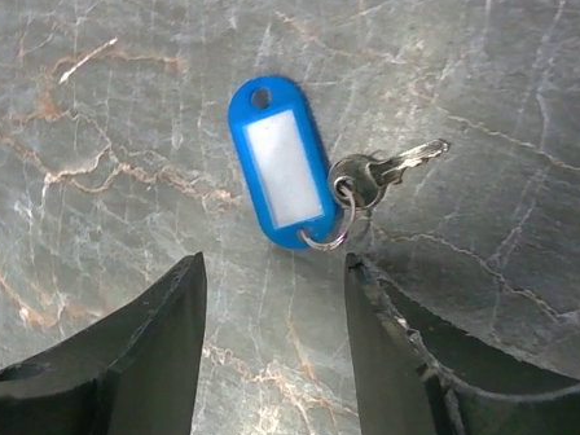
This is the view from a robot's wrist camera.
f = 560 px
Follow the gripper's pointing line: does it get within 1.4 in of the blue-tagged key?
Yes.
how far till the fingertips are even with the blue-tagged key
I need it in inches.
Approximately 1 in.
